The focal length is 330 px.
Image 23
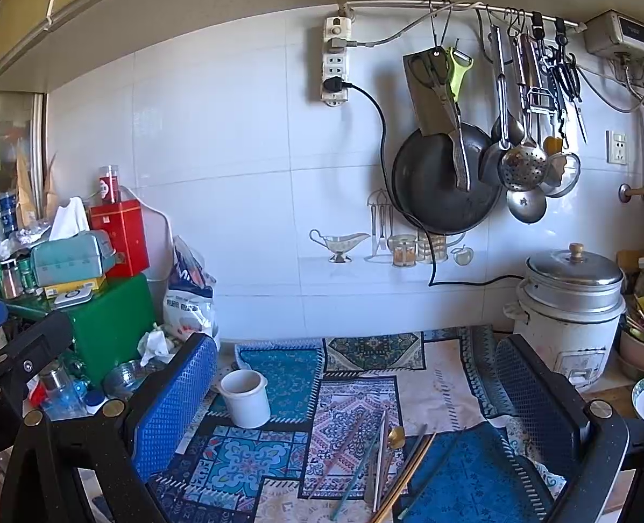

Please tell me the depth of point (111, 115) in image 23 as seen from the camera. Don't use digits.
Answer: seventy-four centimetres
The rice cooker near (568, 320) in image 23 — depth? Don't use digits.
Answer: forty-eight centimetres
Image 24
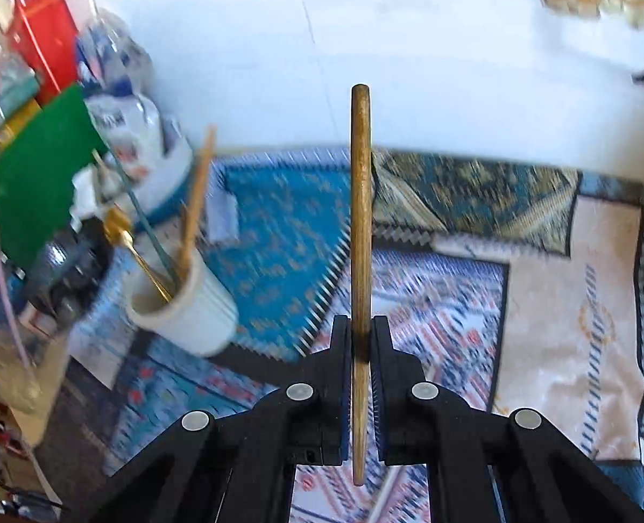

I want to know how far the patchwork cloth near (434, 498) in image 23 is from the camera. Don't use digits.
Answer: forty centimetres
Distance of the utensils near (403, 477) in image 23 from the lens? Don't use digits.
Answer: forty-five centimetres
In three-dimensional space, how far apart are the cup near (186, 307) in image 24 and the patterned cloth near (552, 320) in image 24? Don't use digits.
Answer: thirty-four centimetres
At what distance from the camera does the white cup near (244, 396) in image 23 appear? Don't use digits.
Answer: fifty-seven centimetres
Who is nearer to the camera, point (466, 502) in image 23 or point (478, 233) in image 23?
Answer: point (466, 502) in image 23
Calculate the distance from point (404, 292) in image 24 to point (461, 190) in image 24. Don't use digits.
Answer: fourteen centimetres
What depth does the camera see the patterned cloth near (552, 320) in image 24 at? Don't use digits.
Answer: twenty-six centimetres
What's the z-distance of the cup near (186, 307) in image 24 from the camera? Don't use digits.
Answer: twenty-seven centimetres
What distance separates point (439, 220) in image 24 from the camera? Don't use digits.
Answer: thirty-six centimetres
